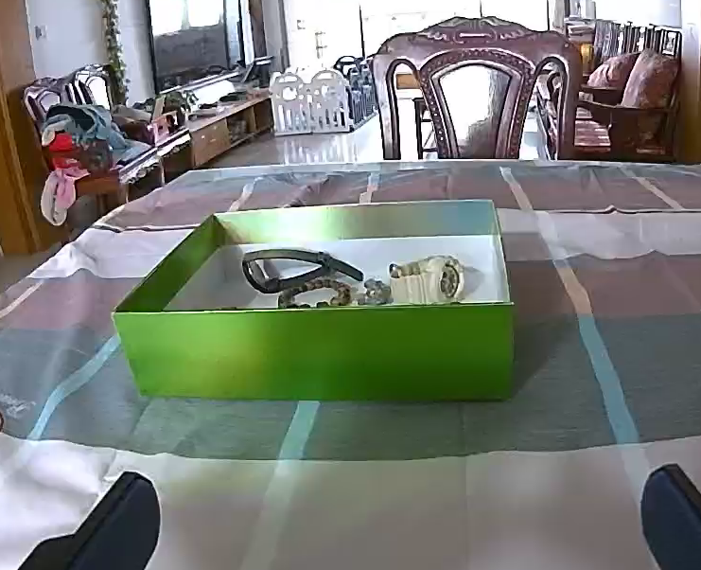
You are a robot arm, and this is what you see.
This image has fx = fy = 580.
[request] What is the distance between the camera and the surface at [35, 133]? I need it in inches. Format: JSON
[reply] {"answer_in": 120.8}
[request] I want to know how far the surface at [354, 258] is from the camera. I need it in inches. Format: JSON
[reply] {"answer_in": 22.1}
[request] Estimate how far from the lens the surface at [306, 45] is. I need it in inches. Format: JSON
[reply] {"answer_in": 233.4}
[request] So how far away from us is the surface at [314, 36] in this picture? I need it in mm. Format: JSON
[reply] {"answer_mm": 5877}
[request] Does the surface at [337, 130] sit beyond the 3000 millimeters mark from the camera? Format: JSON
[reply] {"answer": true}
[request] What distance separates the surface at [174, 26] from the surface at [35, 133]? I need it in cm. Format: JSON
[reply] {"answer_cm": 188.8}
